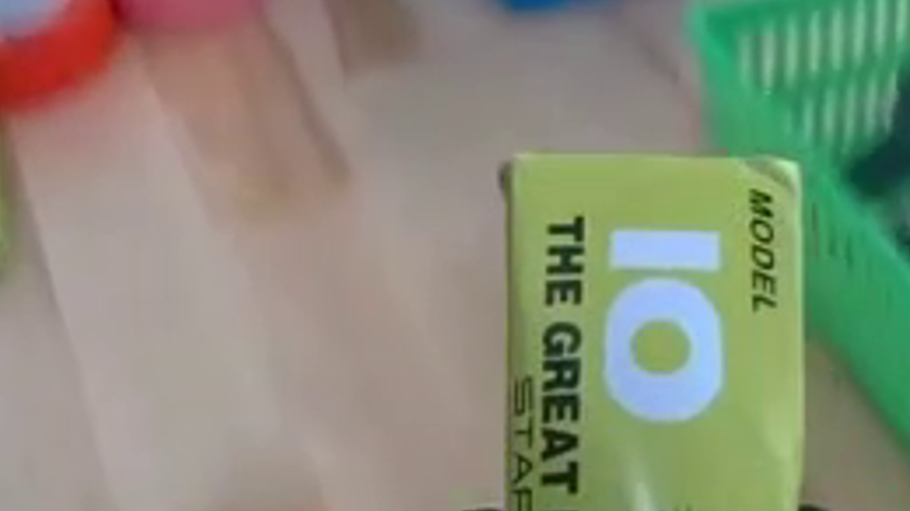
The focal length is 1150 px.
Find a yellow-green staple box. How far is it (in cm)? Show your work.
Pixel: (649, 239)
Edges: (509, 445), (800, 449)
Apparent size = √((800 - 509)² + (449 - 445)²) = 291 px
Physical size ≈ 2.6 cm
Depth = focal length · physical size / apparent size = 1150 · 2.6 / 291 = 10.3 cm
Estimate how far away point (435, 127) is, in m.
0.34
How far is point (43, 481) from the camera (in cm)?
26.6
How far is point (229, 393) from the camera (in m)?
0.28
